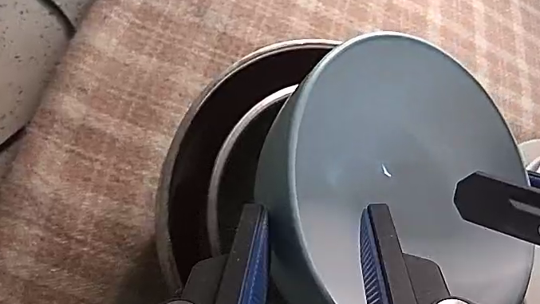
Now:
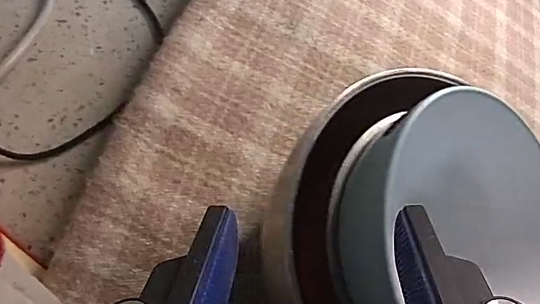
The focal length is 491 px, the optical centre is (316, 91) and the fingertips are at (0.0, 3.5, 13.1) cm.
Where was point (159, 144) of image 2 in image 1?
[69, 144]
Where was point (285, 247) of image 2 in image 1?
[164, 234]
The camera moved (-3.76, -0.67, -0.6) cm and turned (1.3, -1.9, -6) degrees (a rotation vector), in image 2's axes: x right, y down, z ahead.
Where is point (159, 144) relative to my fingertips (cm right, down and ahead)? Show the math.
In image 1: (69, 144)
Lens distortion: too large to triangulate
Depth by eye ≈ 21.1 cm
Right of the camera ≈ -7.0 cm
Down from the camera ≈ 2.4 cm
From the fingertips = (right, down, depth) - fingertips = (-7.0, 2.4, 21.1) - (0.0, 3.5, 13.1) = (-7.0, -1.1, 8.0) cm
Between the fingers? no
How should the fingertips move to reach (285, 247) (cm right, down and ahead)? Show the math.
In image 1: (164, 234)
Lens distortion: too large to triangulate
Depth by eye ≈ 15.0 cm
Right of the camera ≈ -1.0 cm
Down from the camera ≈ 5.0 cm
From the fingertips = (right, down, depth) - fingertips = (-1.0, 5.0, 15.0) - (0.0, 3.5, 13.1) = (-1.0, 1.5, 1.9) cm
Between the fingers? no
